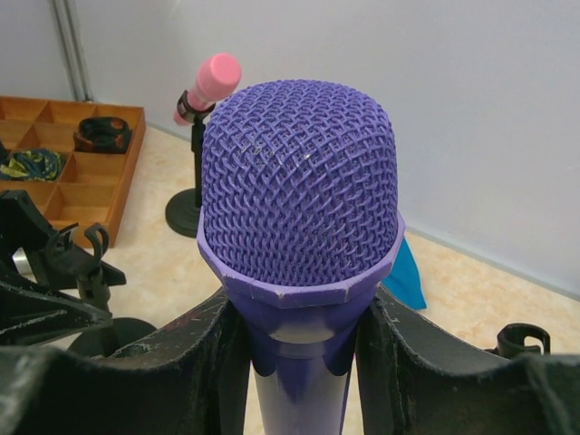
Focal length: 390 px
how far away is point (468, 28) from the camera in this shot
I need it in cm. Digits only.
53.0
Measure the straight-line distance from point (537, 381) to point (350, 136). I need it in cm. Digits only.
5.8
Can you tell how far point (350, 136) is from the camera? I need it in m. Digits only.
0.080
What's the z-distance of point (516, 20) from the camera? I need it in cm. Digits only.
50.1
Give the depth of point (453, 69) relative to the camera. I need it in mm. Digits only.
567
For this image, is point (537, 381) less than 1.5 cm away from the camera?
No.
